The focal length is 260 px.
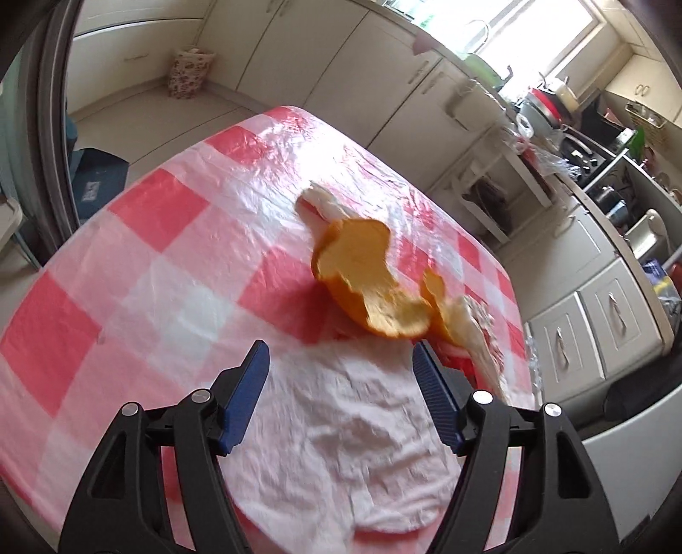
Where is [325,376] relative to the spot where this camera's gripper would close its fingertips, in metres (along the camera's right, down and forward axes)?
(-0.008, 0.024, 0.016)

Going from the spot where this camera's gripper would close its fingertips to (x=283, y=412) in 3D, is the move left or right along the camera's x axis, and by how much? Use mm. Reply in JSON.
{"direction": "left", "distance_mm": 29}

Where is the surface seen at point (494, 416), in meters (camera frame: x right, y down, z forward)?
(0.047, 0.043, 0.061)

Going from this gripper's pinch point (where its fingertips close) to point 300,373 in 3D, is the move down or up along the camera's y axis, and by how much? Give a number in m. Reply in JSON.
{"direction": "down", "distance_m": 0.020}

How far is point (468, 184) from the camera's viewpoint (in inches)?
37.16

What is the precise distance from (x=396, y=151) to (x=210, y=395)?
124.0 cm

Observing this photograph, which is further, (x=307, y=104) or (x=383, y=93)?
(x=307, y=104)

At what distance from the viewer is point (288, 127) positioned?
28.0 cm

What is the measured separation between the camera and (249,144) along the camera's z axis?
223mm

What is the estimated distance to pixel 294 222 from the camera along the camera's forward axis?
0.202 m

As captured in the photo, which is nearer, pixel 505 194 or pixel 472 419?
pixel 472 419

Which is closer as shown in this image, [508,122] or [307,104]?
[508,122]

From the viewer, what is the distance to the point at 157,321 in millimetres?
108

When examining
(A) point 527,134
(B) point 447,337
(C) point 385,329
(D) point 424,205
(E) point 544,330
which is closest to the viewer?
(C) point 385,329

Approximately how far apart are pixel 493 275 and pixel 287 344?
1.245 feet

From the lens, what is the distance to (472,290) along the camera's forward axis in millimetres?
312

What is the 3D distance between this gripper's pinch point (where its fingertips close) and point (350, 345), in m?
0.040

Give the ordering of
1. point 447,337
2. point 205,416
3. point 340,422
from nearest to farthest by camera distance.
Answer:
point 205,416, point 340,422, point 447,337

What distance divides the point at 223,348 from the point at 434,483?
0.171 metres

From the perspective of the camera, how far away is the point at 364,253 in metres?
0.179

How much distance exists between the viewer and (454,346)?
0.201 meters

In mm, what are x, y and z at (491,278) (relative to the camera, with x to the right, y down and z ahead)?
(247, 2, 375)

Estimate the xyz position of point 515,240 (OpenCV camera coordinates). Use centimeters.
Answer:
(80.8, -16.3, 99.6)

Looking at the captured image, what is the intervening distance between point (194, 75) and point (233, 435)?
54.57 inches

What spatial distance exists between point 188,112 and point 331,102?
25.94 inches

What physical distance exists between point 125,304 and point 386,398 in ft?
0.548

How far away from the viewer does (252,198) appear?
0.189 meters
